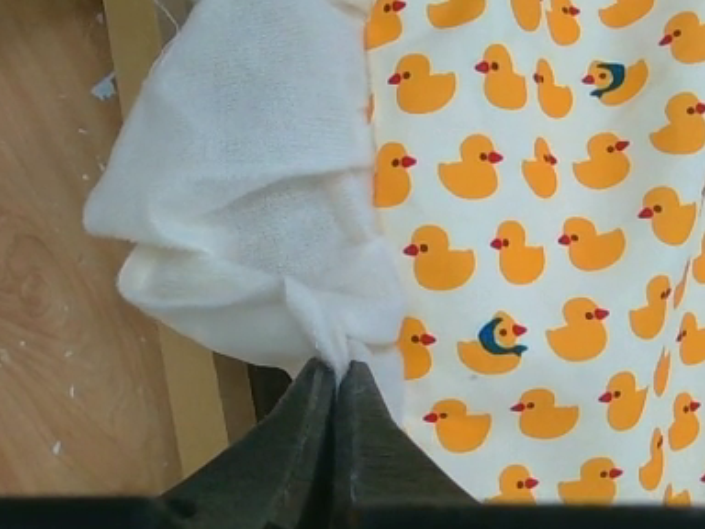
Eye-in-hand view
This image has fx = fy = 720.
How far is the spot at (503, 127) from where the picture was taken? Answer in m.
0.176 m

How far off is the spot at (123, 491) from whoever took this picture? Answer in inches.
10.8 in

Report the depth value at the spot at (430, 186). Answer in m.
0.171 m

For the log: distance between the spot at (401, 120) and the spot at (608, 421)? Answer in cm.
9.4 cm

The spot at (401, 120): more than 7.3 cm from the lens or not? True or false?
True

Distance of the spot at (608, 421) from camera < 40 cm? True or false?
True

